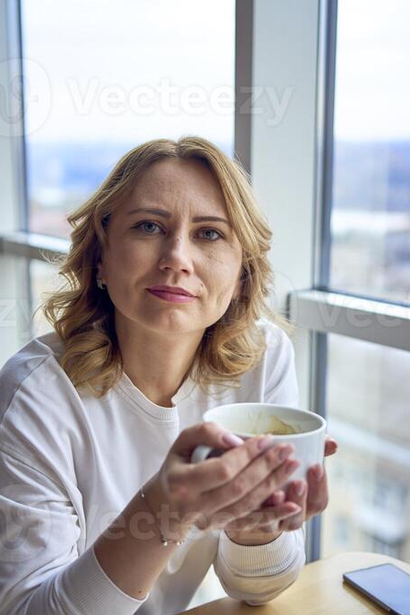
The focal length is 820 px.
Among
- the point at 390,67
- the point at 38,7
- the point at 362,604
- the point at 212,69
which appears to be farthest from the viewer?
the point at 38,7

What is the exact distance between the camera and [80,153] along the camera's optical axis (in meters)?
2.33

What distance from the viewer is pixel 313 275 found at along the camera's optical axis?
1675 mm

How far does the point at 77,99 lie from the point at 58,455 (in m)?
1.42

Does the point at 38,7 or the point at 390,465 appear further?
the point at 38,7

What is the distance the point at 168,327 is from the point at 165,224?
6.0 inches

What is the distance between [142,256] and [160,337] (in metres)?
0.14

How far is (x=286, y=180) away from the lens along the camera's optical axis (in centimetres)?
159

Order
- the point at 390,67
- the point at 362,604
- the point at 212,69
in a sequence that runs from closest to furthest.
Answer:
the point at 362,604 < the point at 390,67 < the point at 212,69

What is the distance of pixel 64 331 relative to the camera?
123cm

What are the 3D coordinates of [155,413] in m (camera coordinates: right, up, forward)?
(-0.07, -0.16, 1.21)

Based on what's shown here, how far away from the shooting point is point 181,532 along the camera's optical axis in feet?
3.00

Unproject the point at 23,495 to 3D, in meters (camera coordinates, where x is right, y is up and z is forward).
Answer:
(-0.23, -0.24, 1.04)

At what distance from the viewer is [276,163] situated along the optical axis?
1565 mm

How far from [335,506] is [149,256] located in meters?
0.90

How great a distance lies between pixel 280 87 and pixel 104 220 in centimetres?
50

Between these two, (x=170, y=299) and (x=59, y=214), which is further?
(x=59, y=214)

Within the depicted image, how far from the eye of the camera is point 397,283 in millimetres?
1552

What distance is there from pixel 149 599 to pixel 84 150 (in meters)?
1.43

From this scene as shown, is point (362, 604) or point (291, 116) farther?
point (291, 116)

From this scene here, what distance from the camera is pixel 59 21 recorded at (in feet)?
7.65

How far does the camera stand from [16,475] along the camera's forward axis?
104 centimetres

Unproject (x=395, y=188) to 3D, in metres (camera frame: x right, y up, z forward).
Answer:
(0.36, 0.22, 1.56)
